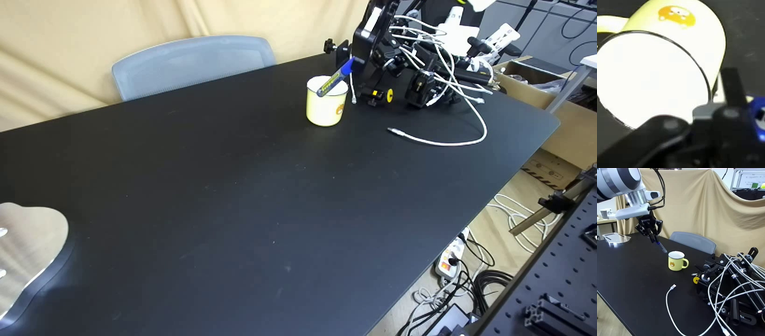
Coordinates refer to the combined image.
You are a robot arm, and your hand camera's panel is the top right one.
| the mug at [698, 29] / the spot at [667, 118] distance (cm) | 20.1 |
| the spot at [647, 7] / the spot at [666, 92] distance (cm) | 8.4 |
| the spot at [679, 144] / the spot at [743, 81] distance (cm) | 28.2 |
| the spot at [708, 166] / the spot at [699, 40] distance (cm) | 19.0 |
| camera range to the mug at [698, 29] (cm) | 31.6 |
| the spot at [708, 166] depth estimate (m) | 0.123 |
